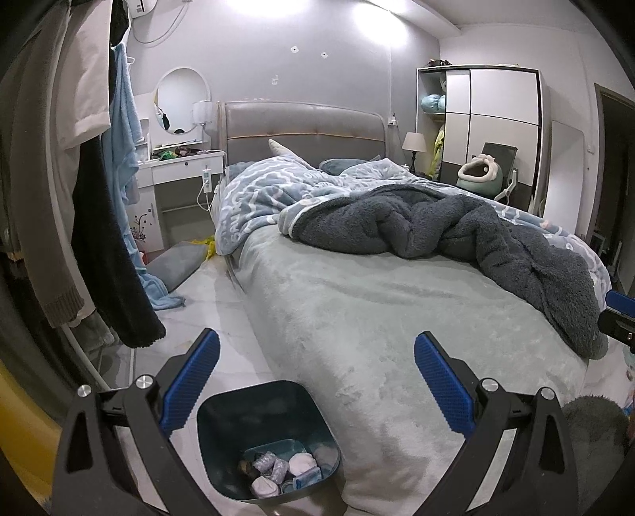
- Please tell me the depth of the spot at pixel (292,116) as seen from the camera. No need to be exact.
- 64 in
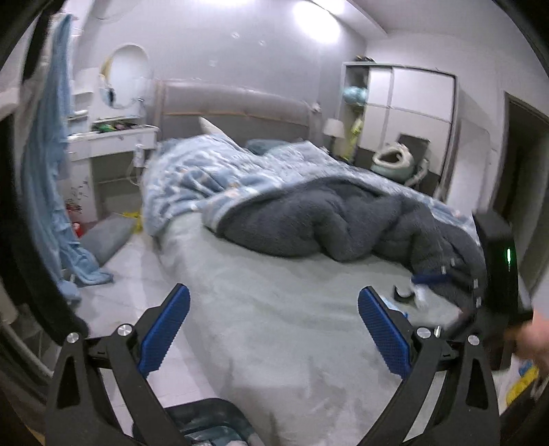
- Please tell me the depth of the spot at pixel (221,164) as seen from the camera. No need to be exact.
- 33 in
